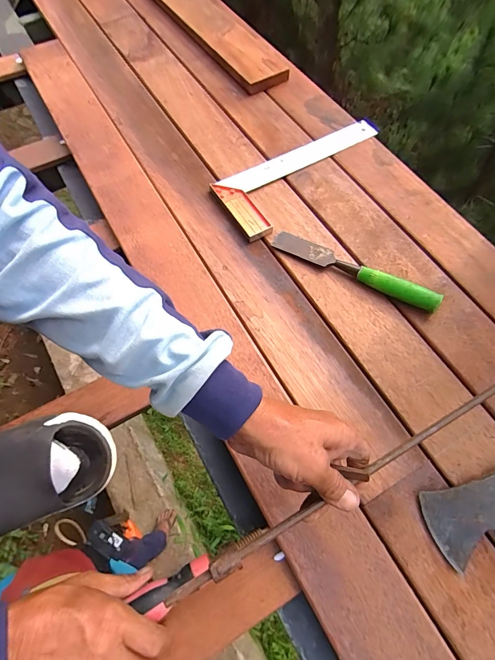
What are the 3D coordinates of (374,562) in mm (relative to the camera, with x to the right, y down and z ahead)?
(124, 225, 320)

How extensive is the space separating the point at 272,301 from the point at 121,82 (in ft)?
1.890

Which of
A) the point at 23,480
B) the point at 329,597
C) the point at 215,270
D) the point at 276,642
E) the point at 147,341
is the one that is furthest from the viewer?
the point at 276,642

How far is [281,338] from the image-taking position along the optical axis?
1.411 ft

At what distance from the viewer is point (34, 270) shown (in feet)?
0.718

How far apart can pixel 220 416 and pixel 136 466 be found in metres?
2.256

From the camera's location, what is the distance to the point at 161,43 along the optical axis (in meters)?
0.734

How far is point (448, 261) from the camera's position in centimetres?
46.5

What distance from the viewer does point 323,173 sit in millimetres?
552

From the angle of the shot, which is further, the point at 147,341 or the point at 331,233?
the point at 331,233

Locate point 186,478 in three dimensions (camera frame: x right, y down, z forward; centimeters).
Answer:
(-46.9, 115.4, 263.3)

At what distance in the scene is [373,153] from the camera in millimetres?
560

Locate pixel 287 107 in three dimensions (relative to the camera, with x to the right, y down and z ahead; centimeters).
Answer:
(7.4, -40.5, 63.6)

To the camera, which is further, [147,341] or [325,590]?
[325,590]

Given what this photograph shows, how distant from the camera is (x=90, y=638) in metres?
0.254

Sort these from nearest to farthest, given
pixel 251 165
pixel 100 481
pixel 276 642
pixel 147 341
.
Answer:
pixel 147 341 < pixel 100 481 < pixel 251 165 < pixel 276 642

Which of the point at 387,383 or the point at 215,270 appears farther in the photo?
the point at 215,270

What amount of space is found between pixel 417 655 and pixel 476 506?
0.140 m

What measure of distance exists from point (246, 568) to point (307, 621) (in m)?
0.078

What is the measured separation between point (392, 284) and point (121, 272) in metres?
0.338

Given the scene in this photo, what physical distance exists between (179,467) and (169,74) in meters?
2.584

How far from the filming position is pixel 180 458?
2.720 metres

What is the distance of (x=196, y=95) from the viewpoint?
65.5 cm
